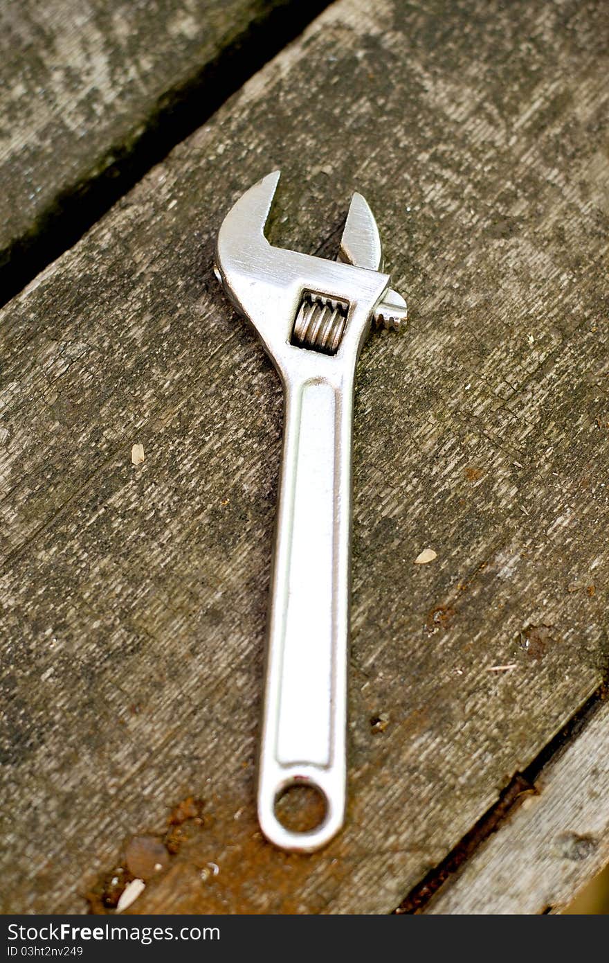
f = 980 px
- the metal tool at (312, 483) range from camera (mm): 221
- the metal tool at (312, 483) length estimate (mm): 153
